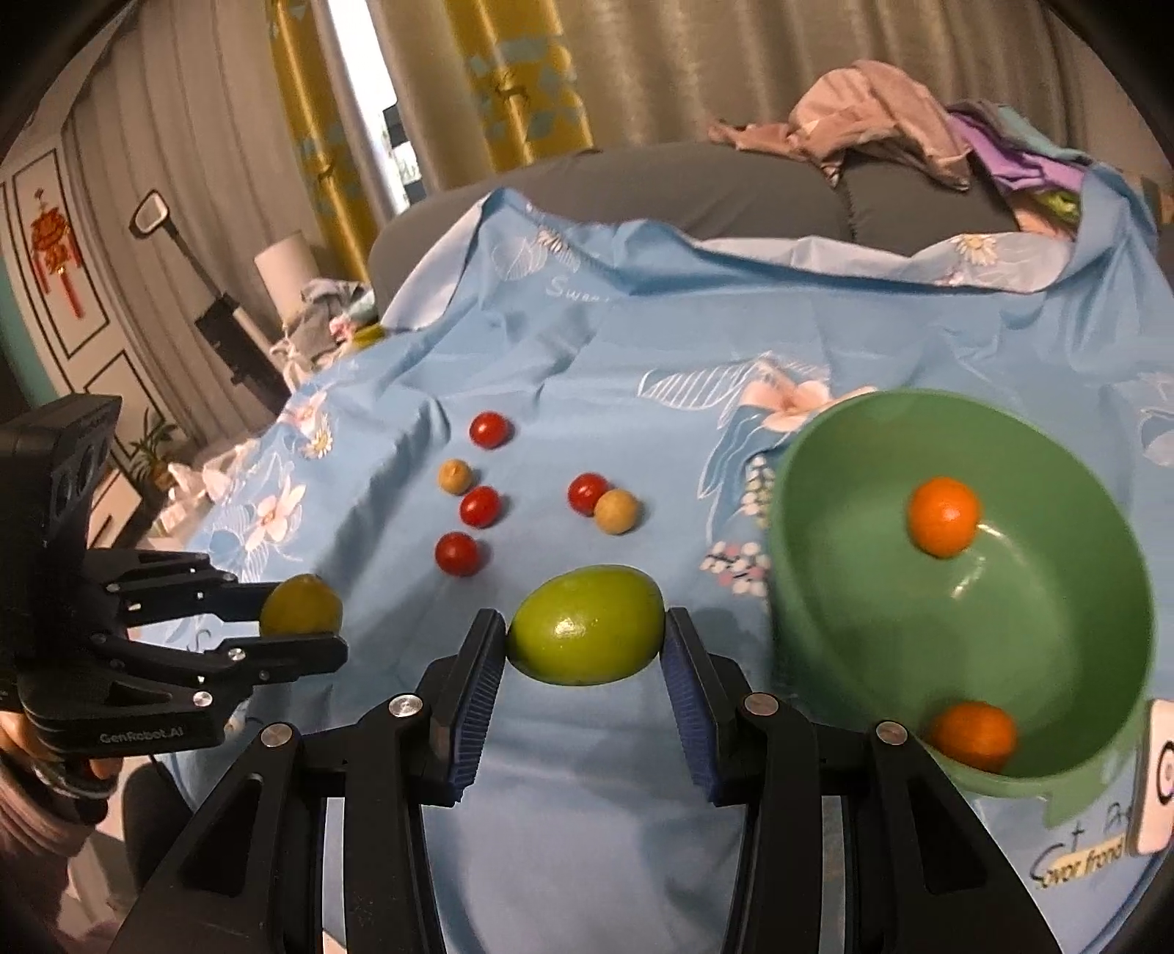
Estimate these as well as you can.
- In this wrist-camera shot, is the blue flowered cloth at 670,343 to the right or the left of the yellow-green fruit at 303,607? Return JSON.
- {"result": "right"}
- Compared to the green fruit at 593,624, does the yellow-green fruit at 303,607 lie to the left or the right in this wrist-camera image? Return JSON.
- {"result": "left"}
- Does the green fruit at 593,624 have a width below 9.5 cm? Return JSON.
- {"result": true}
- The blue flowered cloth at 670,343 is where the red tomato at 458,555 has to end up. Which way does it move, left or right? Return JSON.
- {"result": "right"}
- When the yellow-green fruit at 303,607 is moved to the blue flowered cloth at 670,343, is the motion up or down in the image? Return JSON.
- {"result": "up"}
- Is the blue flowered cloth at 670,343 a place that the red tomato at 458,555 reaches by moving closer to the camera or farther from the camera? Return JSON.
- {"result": "farther"}
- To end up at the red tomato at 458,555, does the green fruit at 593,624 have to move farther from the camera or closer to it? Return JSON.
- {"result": "farther"}
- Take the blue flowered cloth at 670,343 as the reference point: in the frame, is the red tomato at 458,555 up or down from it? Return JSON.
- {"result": "down"}
